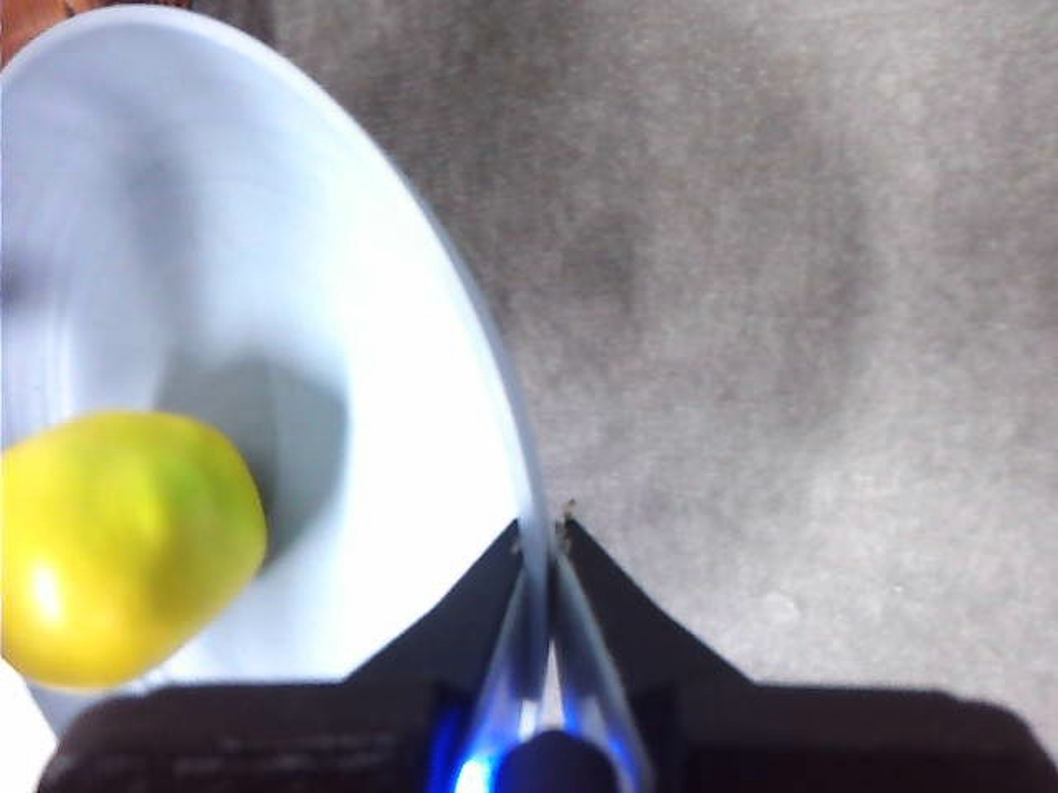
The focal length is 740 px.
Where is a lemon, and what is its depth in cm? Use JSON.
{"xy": [121, 547], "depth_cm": 15.4}
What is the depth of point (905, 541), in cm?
18.2
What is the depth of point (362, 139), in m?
0.12
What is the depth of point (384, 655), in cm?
8.5
